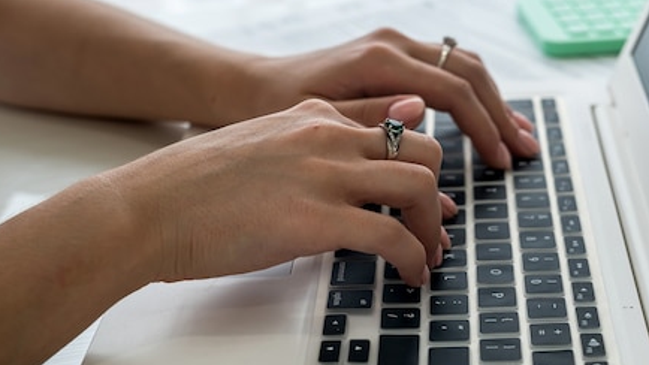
Compute the depth difference, the green calculator at (x=582, y=21) minus the laptop hinge at (x=643, y=252). It's 28.9 cm deeper.
What's the distance from my viewpoint to the laptop keyboard? Looks like 72.0 cm.
From the camera, how far is the spot at pixel (x=23, y=287)? 66.3 cm from the camera.
Do you think the spot at pixel (x=546, y=53) or the spot at pixel (x=118, y=186) is closer to the camera? Going with the spot at pixel (x=118, y=186).
Distance between the green calculator at (x=582, y=21) and the laptop keyboard at (x=477, y=287) please Close to 35.6 cm.
